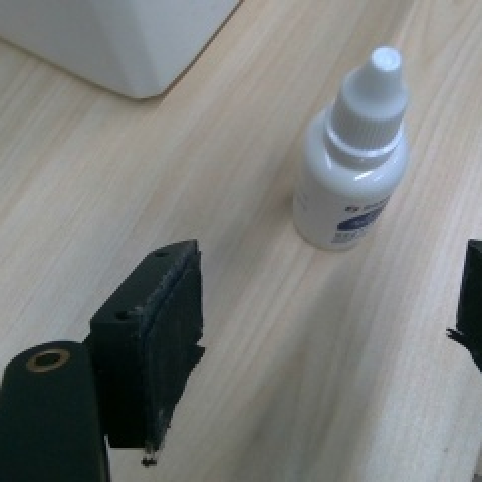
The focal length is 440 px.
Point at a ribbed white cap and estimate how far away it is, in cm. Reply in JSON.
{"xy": [372, 109], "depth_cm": 9.6}
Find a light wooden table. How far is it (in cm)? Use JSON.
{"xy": [19, 181], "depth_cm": 16.5}
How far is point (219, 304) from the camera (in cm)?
15.4
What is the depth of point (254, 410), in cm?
14.4
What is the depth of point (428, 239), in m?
0.167
